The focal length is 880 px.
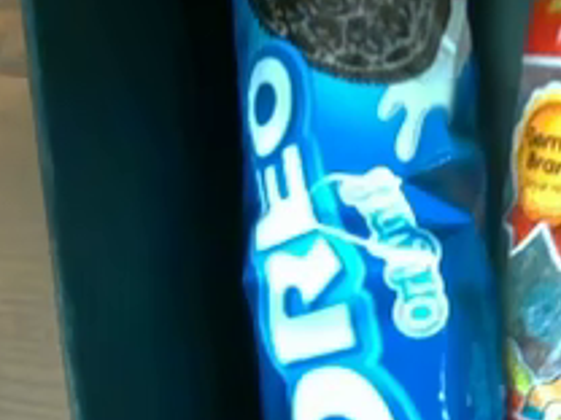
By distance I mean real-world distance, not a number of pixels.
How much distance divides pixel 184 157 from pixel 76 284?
4.7 centimetres

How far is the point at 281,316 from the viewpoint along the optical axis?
15.8 cm

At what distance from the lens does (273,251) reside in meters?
0.16

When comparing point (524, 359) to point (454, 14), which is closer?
point (454, 14)

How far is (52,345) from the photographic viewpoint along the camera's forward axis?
0.23 metres

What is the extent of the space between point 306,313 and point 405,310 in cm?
1.8

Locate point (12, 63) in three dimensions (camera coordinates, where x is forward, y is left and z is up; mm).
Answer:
(227, 70, 38)

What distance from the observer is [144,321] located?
0.526 feet

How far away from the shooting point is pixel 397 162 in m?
0.15

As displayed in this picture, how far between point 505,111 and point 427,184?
0.144 ft

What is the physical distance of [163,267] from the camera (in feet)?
0.56

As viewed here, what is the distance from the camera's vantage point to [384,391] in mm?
154

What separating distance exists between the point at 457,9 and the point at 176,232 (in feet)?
0.23

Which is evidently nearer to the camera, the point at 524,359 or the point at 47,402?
the point at 524,359

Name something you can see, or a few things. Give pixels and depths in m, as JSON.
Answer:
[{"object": "blue Oreo pack", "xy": [357, 219], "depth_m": 0.150}]

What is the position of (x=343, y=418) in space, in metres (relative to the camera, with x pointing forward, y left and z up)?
(0.158, -0.011, -0.038)

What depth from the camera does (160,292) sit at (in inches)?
6.60
